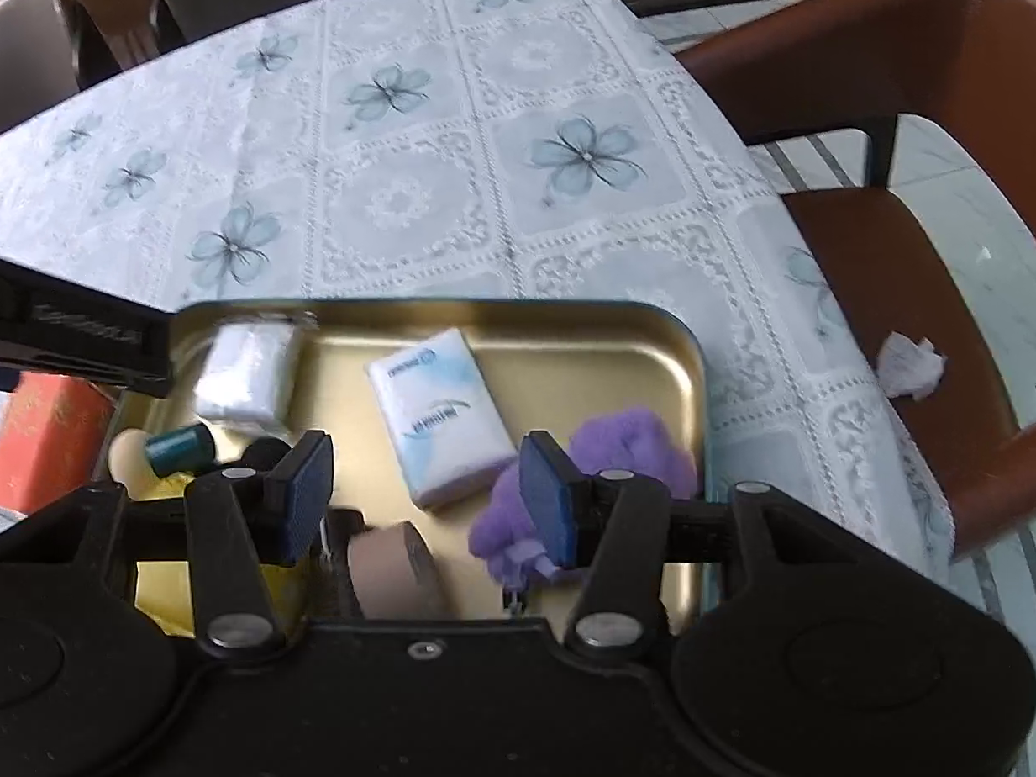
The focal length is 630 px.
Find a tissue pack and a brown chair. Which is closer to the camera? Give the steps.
Tissue pack: pixel (439, 416), depth ~ 28.0 cm
Brown chair: pixel (900, 263), depth ~ 60.4 cm
Depths: 28.0 < 60.4
Closer to the camera: tissue pack
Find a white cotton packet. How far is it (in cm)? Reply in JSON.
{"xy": [249, 378], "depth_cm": 31.8}
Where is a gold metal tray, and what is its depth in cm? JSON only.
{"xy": [686, 357], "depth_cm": 27.6}
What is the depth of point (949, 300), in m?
0.555
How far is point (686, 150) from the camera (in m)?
0.375
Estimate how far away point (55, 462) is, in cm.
28.9
